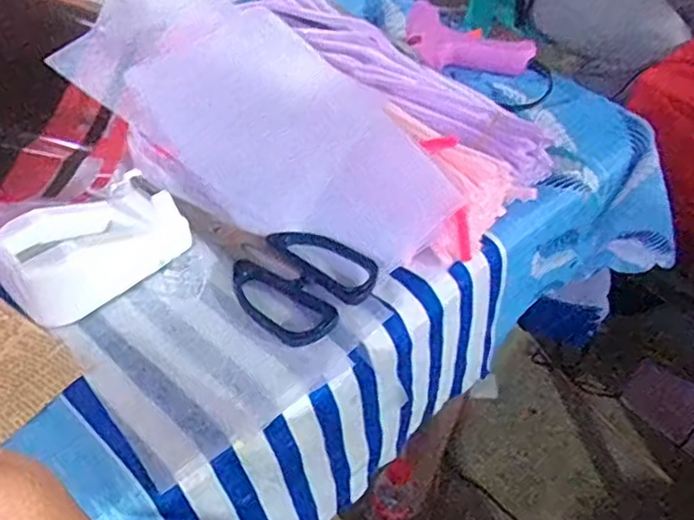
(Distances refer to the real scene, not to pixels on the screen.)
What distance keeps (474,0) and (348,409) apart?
142.5 cm

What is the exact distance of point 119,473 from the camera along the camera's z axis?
11.77 inches

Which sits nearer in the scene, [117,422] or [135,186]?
[117,422]

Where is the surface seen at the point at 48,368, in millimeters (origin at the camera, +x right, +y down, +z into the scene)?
(-155, 56, 339)

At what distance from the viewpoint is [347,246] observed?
40.2 cm

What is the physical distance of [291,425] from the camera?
1.138ft

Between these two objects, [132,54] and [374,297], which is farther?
[132,54]

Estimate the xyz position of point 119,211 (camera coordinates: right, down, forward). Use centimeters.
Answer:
(-13.6, -2.9, 39.1)

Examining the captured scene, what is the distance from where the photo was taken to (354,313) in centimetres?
37.4

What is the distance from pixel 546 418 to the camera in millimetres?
1172

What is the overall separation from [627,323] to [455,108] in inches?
36.92

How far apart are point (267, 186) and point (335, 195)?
0.154ft

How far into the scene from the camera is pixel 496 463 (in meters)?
1.117

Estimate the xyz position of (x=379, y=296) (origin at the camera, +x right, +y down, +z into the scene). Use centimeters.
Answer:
(1.8, 2.1, 38.6)

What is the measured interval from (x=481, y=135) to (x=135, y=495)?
0.300m

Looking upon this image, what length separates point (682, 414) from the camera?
1.155m

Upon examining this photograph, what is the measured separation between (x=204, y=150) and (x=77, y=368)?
176 mm

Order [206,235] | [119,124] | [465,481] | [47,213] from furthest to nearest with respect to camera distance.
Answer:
[465,481] → [119,124] → [206,235] → [47,213]

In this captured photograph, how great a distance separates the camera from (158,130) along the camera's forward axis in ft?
1.497

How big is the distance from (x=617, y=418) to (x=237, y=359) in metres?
1.015

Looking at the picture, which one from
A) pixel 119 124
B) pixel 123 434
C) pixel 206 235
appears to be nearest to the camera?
pixel 123 434

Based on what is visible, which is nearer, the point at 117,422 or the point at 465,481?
the point at 117,422

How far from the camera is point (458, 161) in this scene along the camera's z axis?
0.409 m
